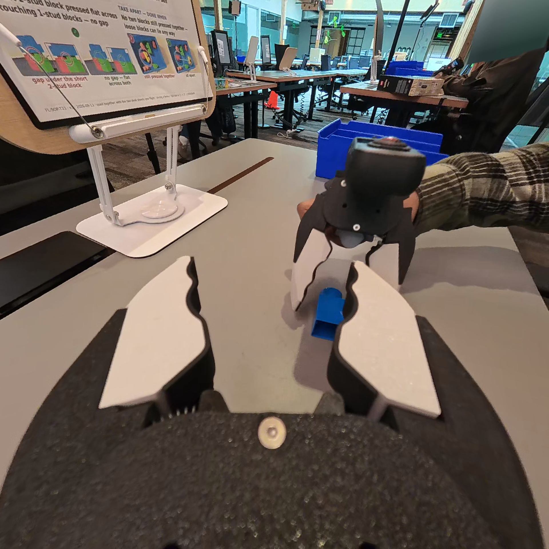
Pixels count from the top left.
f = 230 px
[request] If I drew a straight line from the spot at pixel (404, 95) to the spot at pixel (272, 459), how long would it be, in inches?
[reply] I'd say 75.1 inches.
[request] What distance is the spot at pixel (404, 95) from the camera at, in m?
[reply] It's roughly 1.384 metres from the lens.
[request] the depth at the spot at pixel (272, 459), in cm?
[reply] The spot at pixel (272, 459) sits about 4.5 centimetres away.
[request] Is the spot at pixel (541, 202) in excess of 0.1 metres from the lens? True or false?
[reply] true
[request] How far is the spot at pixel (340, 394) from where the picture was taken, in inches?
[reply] 2.9 inches.
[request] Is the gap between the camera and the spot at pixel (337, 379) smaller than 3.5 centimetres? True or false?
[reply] false
